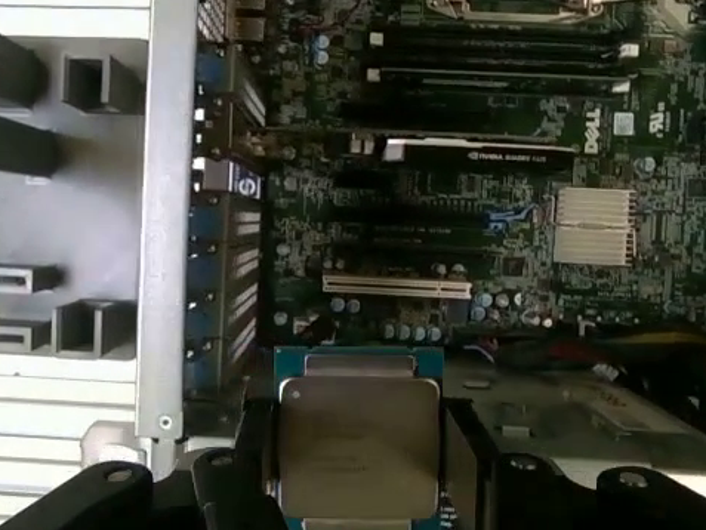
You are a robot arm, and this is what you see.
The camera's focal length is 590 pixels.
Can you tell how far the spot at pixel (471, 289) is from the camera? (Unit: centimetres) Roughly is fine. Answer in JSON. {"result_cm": 36}
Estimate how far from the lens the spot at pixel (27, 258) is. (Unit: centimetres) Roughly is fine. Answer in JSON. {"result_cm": 37}
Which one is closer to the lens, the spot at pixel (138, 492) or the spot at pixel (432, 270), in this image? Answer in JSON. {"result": "spot at pixel (138, 492)"}
